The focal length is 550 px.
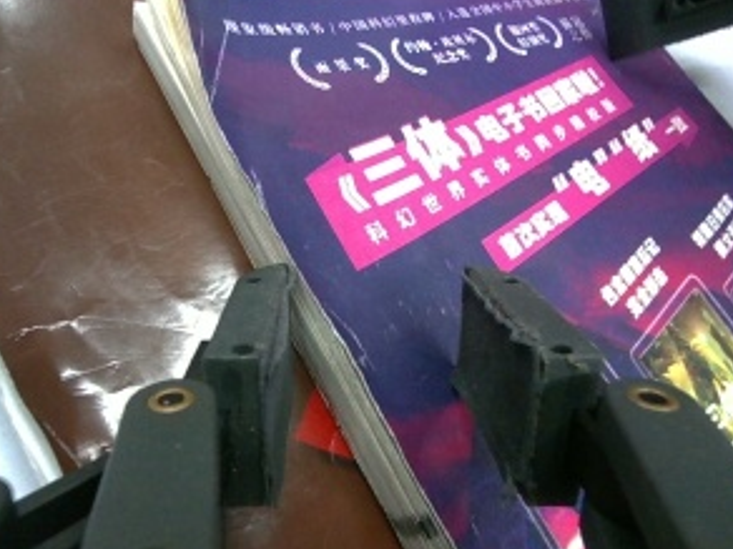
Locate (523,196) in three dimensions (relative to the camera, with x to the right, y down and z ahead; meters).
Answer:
(0.039, -0.019, 0.138)

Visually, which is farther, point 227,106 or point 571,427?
point 227,106

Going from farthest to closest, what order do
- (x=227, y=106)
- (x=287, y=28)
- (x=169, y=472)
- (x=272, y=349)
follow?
(x=287, y=28)
(x=227, y=106)
(x=272, y=349)
(x=169, y=472)

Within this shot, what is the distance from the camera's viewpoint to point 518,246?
127 mm

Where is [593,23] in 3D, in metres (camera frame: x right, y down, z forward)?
(0.081, -0.090, 0.199)

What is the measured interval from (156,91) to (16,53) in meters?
0.03

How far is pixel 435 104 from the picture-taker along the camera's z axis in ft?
0.47

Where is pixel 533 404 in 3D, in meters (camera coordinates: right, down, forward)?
(0.021, 0.017, 0.072)

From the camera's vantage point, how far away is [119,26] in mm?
132

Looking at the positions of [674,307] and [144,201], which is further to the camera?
[674,307]

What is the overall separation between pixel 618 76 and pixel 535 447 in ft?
0.53

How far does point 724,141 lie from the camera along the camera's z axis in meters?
0.20

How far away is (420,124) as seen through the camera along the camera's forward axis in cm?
13.4

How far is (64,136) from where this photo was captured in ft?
0.37

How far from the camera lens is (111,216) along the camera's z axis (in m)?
0.11

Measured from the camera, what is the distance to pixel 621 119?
18.0 cm

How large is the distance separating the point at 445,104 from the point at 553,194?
0.04 metres

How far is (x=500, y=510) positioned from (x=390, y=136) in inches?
3.15

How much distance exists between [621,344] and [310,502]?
3.12 inches

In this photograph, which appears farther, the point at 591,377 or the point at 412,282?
the point at 412,282

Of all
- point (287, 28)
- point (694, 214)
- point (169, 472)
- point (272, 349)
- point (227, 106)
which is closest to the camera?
point (169, 472)

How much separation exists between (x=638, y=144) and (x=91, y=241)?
162mm

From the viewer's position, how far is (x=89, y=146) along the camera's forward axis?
11.4 centimetres
